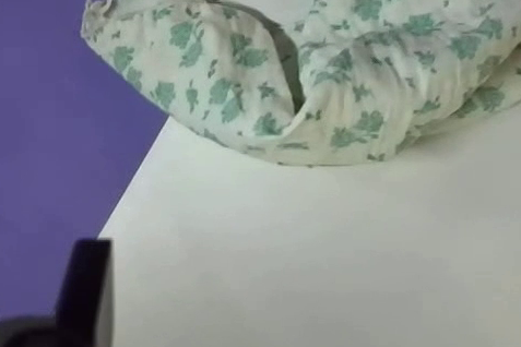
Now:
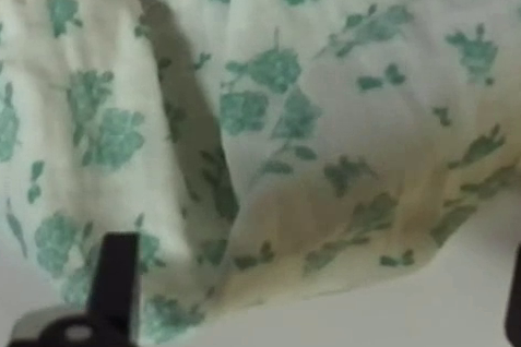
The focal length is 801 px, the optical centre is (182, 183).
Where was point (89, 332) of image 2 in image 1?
on the gripper
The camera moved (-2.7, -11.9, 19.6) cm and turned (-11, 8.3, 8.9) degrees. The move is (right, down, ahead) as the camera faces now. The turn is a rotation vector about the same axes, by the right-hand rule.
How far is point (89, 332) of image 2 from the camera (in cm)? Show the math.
Same point in image 1: it moves with the camera, so can't triangulate
Estimated depth: about 11.9 cm
